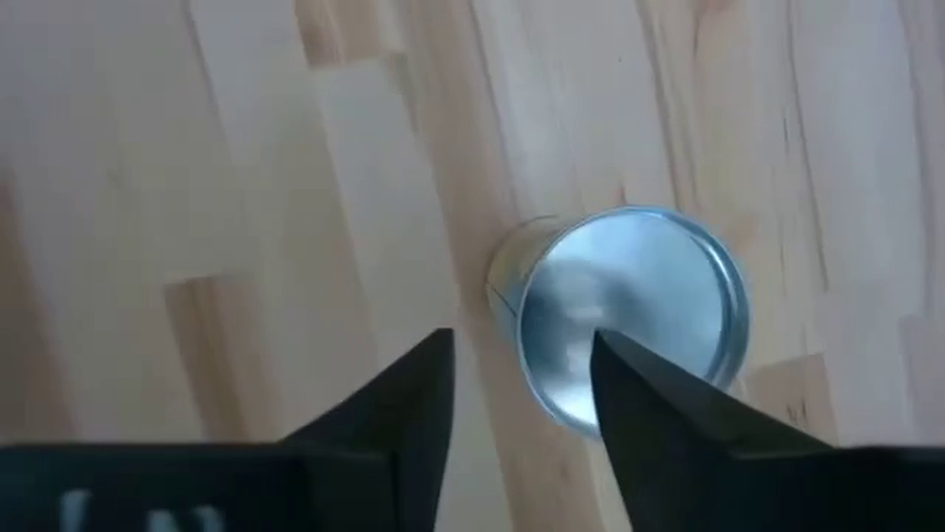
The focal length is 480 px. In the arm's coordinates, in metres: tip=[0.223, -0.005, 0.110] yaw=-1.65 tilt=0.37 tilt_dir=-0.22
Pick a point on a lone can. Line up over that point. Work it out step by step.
Lone can: pixel (632, 316)
Where the gripper would land: (514, 337)
Error right in the image ~ 0.033 m
Error up in the image ~ 0.006 m
Image right, in the arm's axes = (cos(yaw), sin(yaw)) = (cos(-1.65), sin(-1.65)) = (-0.079, -0.997)
Image up, in the arm's axes = (-sin(yaw), cos(yaw)) = (0.997, -0.079)
Move = error right * image right + error up * image up = 0.033 * (-0.079, -0.997) + 0.006 * (0.997, -0.079) = (0.003, -0.033) m
Target = tip + move = (0.223, -0.005) + (0.003, -0.033) = (0.226, -0.038) m
Distance to move = sqrt(0.003**2 + (-0.033)**2) = 0.033 m
Lined up before moving (within 0.02 m)? 0.033 >= 0.02, so no
